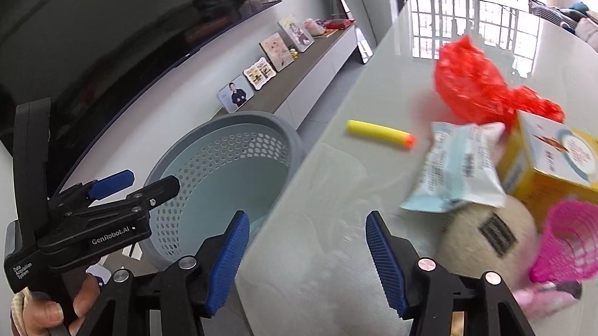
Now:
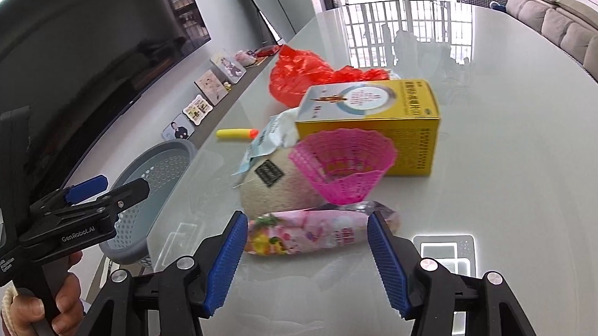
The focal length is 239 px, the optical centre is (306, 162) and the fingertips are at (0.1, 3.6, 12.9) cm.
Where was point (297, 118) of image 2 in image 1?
[535, 164]
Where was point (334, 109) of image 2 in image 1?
[565, 164]
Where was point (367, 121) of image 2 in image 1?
[590, 191]
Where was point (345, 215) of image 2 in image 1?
[560, 297]
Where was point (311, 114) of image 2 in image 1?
[547, 162]
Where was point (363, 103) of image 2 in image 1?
[582, 162]
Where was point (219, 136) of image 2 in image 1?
[351, 129]
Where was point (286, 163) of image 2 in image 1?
[519, 226]
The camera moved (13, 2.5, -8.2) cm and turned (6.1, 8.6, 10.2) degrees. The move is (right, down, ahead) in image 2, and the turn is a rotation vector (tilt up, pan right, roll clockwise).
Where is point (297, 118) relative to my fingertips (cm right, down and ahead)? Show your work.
Match in image 1: (535, 164)
Lens distortion: too large to triangulate
Estimated depth ≈ 19.5 cm
Right of the camera = (x − centre x) × depth / focal length = (297 − 306) × 19.5 / 239 = -0.7 cm
Down from the camera = (y − centre y) × depth / focal length = (118 − 162) × 19.5 / 239 = -3.6 cm
From the fingertips = (right, down, depth) − fingertips = (-0.7, -3.6, 19.5) − (0.1, 3.6, 12.9) = (-0.8, -7.2, 6.6) cm
Would closing now pinch that exact spot? no
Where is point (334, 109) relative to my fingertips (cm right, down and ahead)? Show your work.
Match in image 1: (565, 164)
Lens distortion: too large to triangulate
Estimated depth ≈ 19.0 cm
Right of the camera = (x − centre x) × depth / focal length = (334 − 306) × 19.0 / 239 = 2.2 cm
Down from the camera = (y − centre y) × depth / focal length = (109 − 162) × 19.0 / 239 = -4.2 cm
From the fingertips = (right, down, depth) − fingertips = (2.2, -4.2, 19.0) − (0.1, 3.6, 12.9) = (2.1, -7.8, 6.1) cm
Would closing now pinch that exact spot? no
